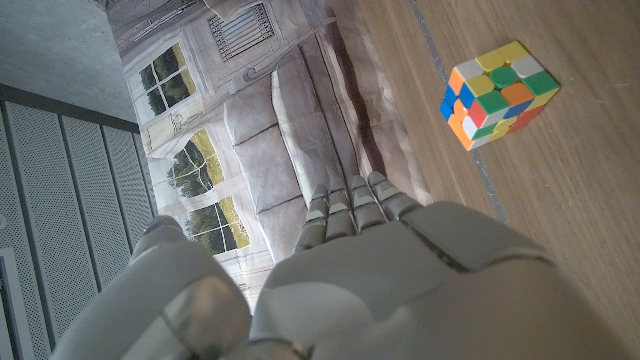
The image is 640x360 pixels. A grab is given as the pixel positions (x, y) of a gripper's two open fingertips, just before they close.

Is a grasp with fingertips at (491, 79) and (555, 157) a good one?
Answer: No

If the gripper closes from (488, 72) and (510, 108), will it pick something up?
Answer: No

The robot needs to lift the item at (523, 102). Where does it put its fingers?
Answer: [[487, 43], [507, 146]]

